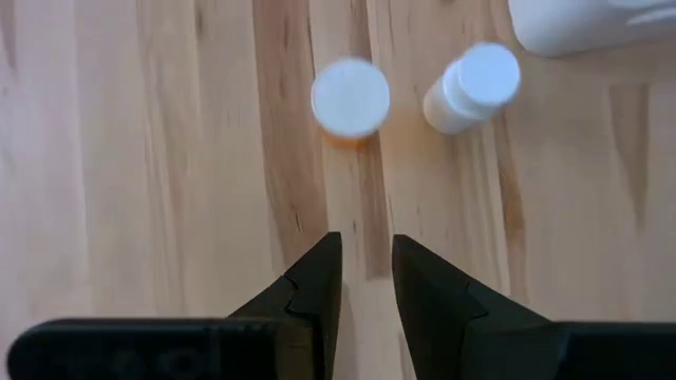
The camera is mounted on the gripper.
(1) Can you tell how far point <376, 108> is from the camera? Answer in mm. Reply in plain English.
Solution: Along the camera's viewing axis, point <376, 108> is 191 mm out.
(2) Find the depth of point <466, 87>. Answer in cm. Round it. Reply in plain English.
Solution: Relative to the camera, point <466, 87> sits at a depth of 19 cm.
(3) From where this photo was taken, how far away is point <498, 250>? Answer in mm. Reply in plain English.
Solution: The depth of point <498, 250> is 256 mm.
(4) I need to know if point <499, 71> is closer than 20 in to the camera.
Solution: yep
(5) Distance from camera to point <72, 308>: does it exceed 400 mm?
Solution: nope
